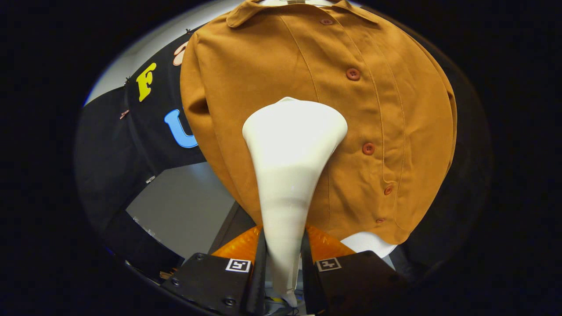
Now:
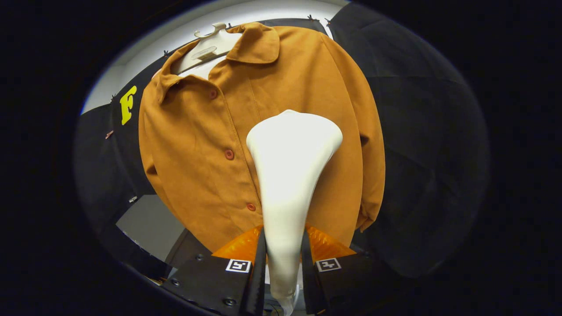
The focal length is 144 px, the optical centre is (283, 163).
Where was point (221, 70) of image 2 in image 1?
[329, 11]
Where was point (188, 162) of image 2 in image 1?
[280, 84]
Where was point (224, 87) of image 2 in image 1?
[339, 21]
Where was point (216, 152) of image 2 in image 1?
[334, 73]
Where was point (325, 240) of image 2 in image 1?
on the gripper
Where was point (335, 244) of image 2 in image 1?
on the gripper
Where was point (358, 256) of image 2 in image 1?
on the gripper
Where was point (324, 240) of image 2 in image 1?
on the gripper
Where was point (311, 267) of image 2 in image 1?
on the gripper
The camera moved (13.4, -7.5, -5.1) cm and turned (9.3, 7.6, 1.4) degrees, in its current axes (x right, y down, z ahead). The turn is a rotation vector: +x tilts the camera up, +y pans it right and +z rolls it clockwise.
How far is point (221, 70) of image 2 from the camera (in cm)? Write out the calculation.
Same point in image 1: (329, 11)
Lens distortion: too large to triangulate
Estimated depth ≈ 14.7 cm
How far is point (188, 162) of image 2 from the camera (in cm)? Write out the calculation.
Same point in image 1: (280, 84)
Lens distortion: too large to triangulate
Estimated depth ≈ 20.1 cm
